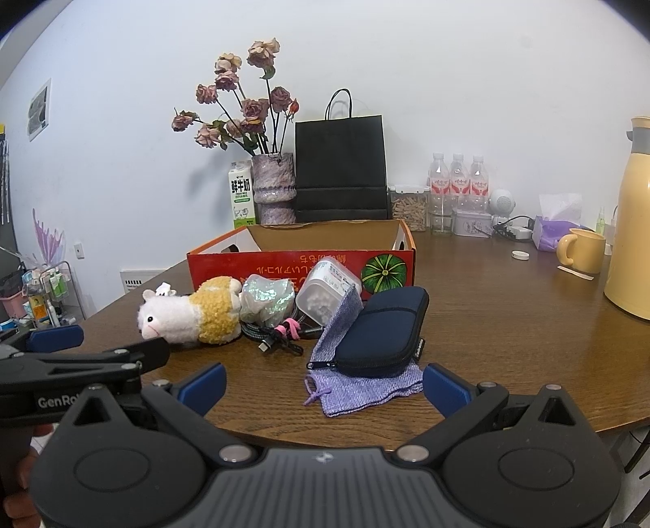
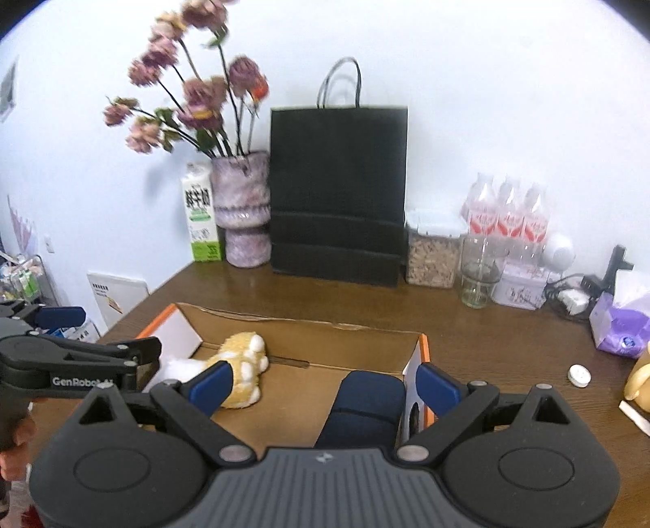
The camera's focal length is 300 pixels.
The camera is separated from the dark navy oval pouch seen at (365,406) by 29.1 cm.
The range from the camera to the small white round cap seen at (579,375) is 31.7 cm.
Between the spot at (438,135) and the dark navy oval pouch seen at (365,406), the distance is 51.0 cm.
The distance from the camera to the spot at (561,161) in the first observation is 68.5 cm.
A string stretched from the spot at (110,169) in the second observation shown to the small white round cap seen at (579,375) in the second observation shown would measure 127.6 cm.
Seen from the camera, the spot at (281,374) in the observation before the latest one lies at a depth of 27.1 cm.
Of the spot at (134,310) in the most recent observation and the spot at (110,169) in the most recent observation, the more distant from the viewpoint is the spot at (110,169) in the most recent observation.
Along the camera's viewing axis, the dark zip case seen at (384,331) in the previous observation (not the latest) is 26.2 cm out.
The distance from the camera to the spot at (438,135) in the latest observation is 50.7 cm.
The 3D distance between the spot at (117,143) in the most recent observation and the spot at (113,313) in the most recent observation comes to 74.3 cm.
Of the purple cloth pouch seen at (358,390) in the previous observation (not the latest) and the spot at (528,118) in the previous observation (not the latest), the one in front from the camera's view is the purple cloth pouch seen at (358,390) in the previous observation (not the latest).
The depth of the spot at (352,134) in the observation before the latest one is 73.3 cm.
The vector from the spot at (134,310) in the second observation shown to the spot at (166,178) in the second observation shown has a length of 41.9 cm.
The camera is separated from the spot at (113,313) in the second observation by 108.9 cm.
